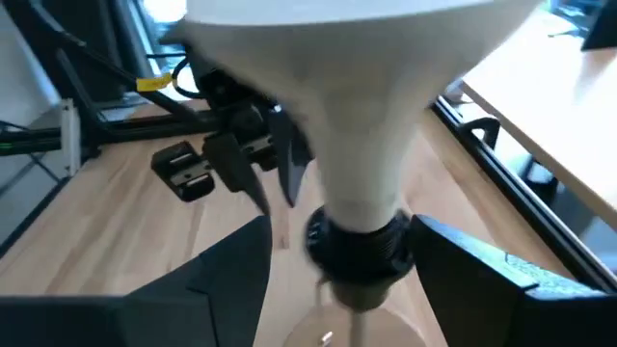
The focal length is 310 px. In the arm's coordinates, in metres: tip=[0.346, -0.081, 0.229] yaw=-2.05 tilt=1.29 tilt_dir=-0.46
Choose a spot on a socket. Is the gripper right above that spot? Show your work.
Socket: at (357, 246)
Spot straight below the gripper: (343, 227)
Offset right in the picture ≈ 0.005 m
Offset up in the picture ≈ -0.003 m
Picture right, in the arm's axes = (cos(yaw), sin(yaw)) = (cos(-2.05), sin(-2.05)) = (-0.461, -0.887)
Picture up, in the arm's axes = (-sin(yaw), cos(yaw)) = (0.887, -0.461)
Move = offset right × picture right + offset up × picture up = 0.005 × (-0.461, -0.887) + (-0.003) × (0.887, -0.461) = (-0.005, -0.003) m
New position = tip + move = (0.346, -0.081) + (-0.005, -0.003) = (0.341, -0.084) m
Length of the move = √((-0.005)² + (-0.003)²) = 0.006 m
Lined up (within 0.02 m)? 0.006 < 0.02, so yes
